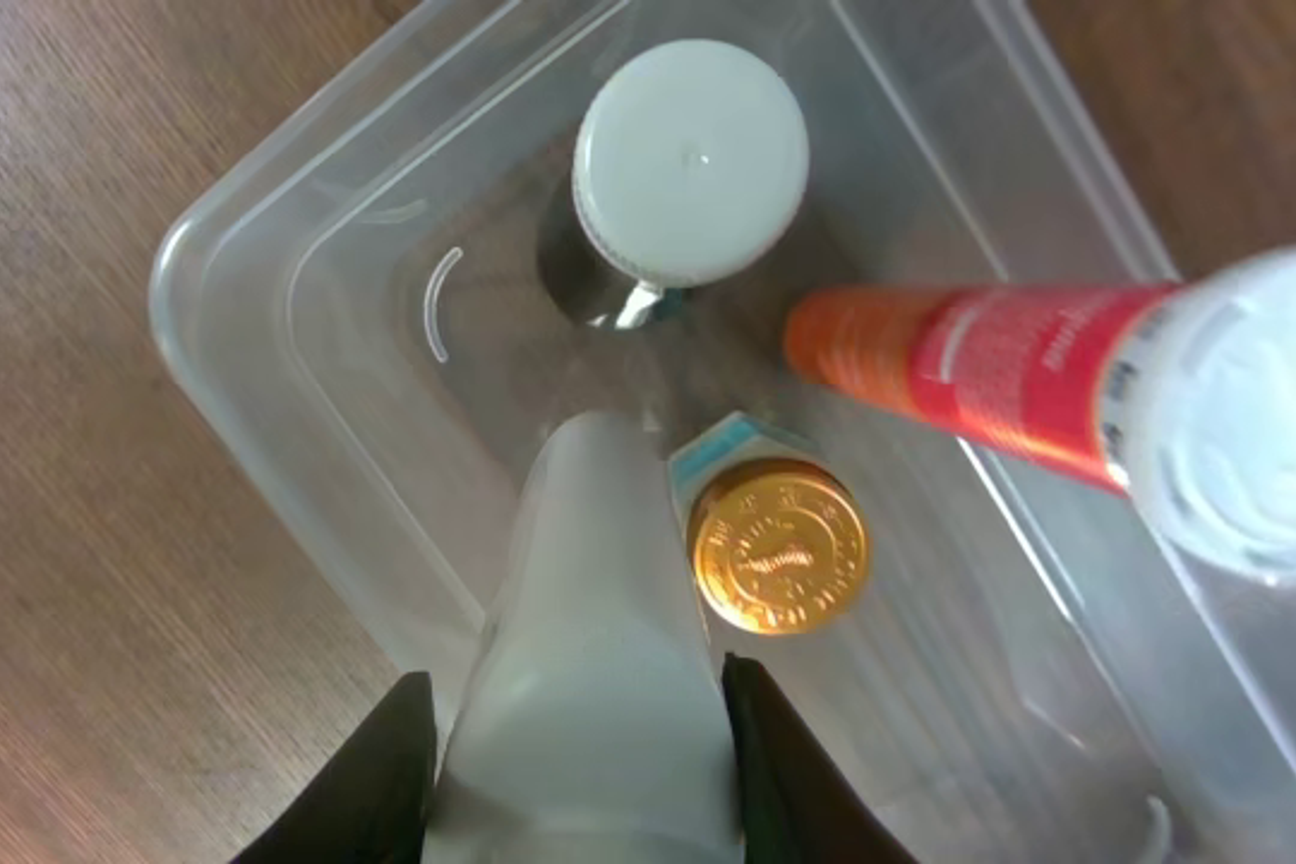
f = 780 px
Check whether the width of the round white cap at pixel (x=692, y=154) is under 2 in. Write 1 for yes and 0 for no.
1
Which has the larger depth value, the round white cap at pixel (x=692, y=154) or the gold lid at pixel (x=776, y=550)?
the gold lid
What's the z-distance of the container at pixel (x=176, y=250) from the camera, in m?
about 0.219 m
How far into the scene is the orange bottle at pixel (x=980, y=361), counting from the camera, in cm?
about 11.8 cm
